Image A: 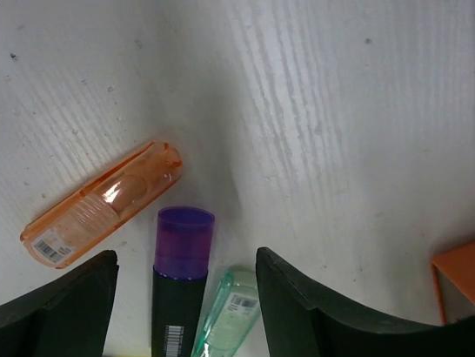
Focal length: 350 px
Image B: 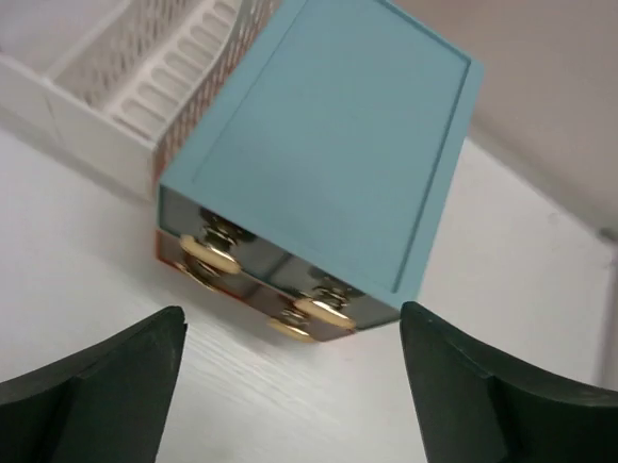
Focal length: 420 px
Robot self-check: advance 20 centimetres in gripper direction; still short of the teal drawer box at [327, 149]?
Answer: No
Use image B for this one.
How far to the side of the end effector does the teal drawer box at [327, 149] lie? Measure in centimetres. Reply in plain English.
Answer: For the fingers to line up with the teal drawer box at [327, 149], the hand should shift 1.9 centimetres right.
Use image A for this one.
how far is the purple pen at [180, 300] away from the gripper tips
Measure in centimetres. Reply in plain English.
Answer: The straight-line distance between the gripper tips and the purple pen at [180, 300] is 3.6 centimetres.
